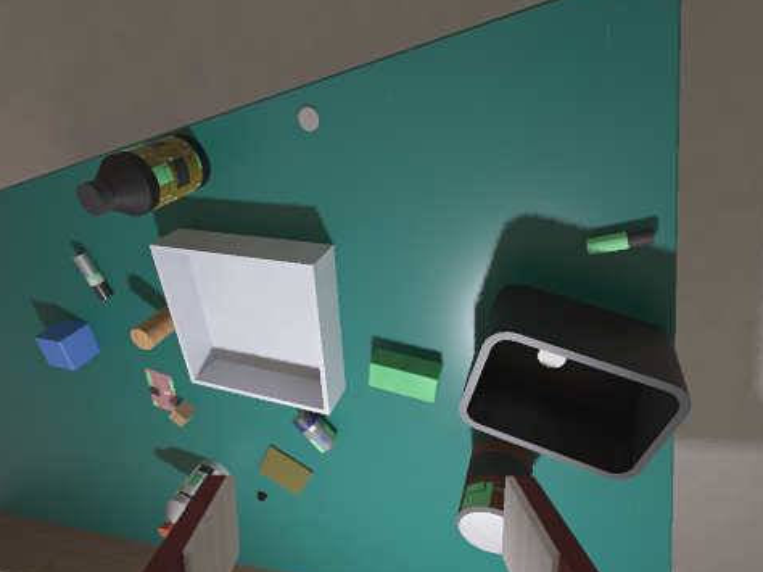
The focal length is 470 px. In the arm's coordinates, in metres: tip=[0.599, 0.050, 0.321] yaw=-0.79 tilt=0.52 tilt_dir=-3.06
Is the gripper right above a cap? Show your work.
Cap: pixel (549, 358)
Going straight down, the gripper lands at: (509, 165)
Error right in the image ≈ 0.069 m
Error up in the image ≈ -0.183 m
Image right, in the arm's axes = (cos(yaw), sin(yaw)) = (cos(-0.79), sin(-0.79)) = (0.704, -0.710)
Image up, in the arm's axes = (-sin(yaw), cos(yaw)) = (0.710, 0.704)
Move = error right · image right + error up · image up = 0.069 · (0.704, -0.710) + (-0.183) · (0.710, 0.704) = (-0.081, -0.178) m
Target = tip + move = (0.599, 0.050) + (-0.081, -0.178) = (0.518, -0.128) m
Distance to move = √((-0.081)² + (-0.178)²) = 0.196 m
Lined up (within 0.02 m)? 0.196 ≥ 0.02, so no
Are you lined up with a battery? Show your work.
Battery: pixel (620, 240)
Going straight down, the gripper lands at: (509, 165)
Error right in the image ≈ 0.100 m
Error up in the image ≈ -0.051 m
Image right, in the arm's axes = (cos(yaw), sin(yaw)) = (cos(-0.79), sin(-0.79)) = (0.704, -0.710)
Image up, in the arm's axes = (-sin(yaw), cos(yaw)) = (0.710, 0.704)
Move = error right · image right + error up · image up = 0.100 · (0.704, -0.710) + (-0.051) · (0.710, 0.704) = (0.034, -0.107) m
Target = tip + move = (0.599, 0.050) + (0.034, -0.107) = (0.633, -0.057) m
Distance to move = √(0.034² + (-0.107)²) = 0.112 m
Lined up (within 0.02 m)? 0.112 ≥ 0.02, so no
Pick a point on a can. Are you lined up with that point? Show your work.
Can: pixel (490, 490)
Going straight down, the gripper lands at: (509, 165)
Error right in the image ≈ 0.038 m, after correcting for the viewing angle (in raw pixels, the point is left of the landing spot)
Error up in the image ≈ -0.320 m
Image right, in the arm's axes = (cos(yaw), sin(yaw)) = (cos(-0.79), sin(-0.79)) = (0.704, -0.710)
Image up, in the arm's axes = (-sin(yaw), cos(yaw)) = (0.710, 0.704)
Move = error right · image right + error up · image up = 0.038 · (0.704, -0.710) + (-0.320) · (0.710, 0.704) = (-0.200, -0.252) m
Target = tip + move = (0.599, 0.050) + (-0.200, -0.252) = (0.399, -0.202) m
Distance to move = √((-0.200)² + (-0.252)²) = 0.322 m
Lined up (within 0.02 m)? 0.322 ≥ 0.02, so no
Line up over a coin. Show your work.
Coin: pixel (309, 118)
Going straight down, the gripper lands at: (509, 165)
Error right in the image ≈ -0.190 m
Error up in the image ≈ 0.030 m
Image right, in the arm's axes = (cos(yaw), sin(yaw)) = (cos(-0.79), sin(-0.79)) = (0.704, -0.710)
Image up, in the arm's axes = (-sin(yaw), cos(yaw)) = (0.710, 0.704)
Move = error right · image right + error up · image up = -0.190 · (0.704, -0.710) + 0.030 · (0.710, 0.704) = (-0.112, 0.156) m
Target = tip + move = (0.599, 0.050) + (-0.112, 0.156) = (0.487, 0.206) m
Distance to move = √((-0.112)² + 0.156²) = 0.192 m
Already lined up (within 0.02 m)? 0.192 ≥ 0.02, so no
